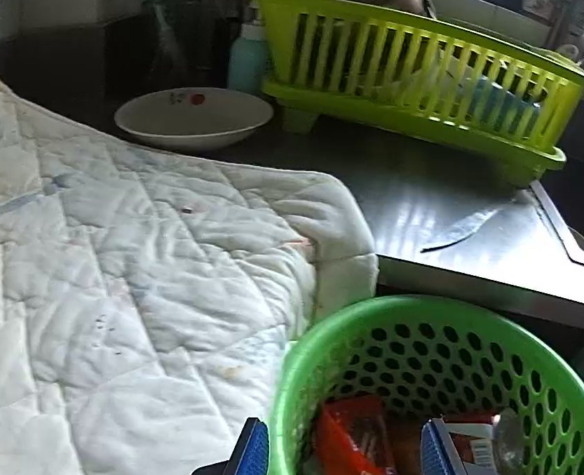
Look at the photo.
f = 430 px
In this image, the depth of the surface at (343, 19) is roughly 0.434 m.
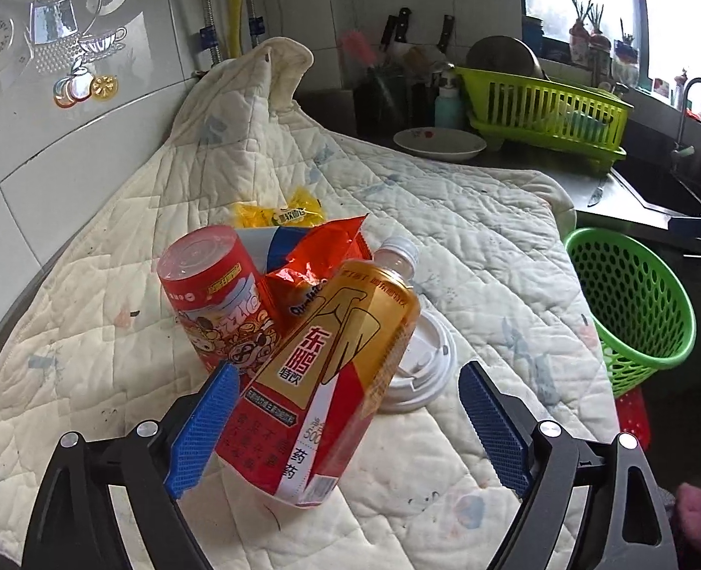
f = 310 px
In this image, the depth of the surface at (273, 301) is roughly 0.199 m.
